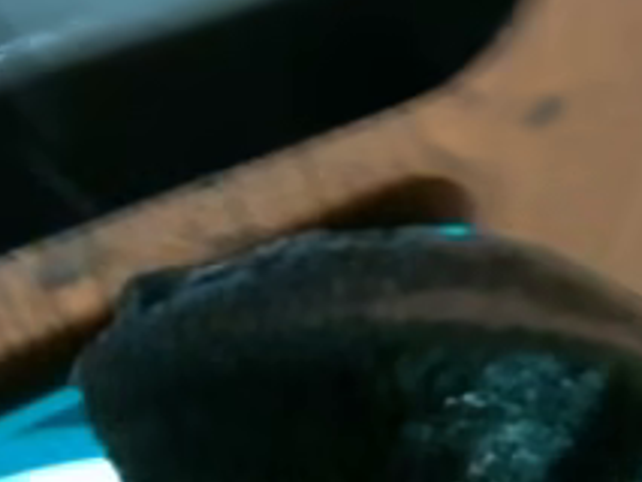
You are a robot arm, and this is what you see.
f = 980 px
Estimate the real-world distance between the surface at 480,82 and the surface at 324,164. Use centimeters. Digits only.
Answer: 5.2
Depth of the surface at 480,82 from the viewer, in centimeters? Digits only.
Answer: 28.3
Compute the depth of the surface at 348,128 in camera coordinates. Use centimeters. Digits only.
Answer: 19.8
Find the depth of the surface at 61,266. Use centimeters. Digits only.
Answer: 25.3
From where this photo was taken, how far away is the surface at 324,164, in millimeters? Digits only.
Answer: 276
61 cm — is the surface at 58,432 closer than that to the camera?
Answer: Yes
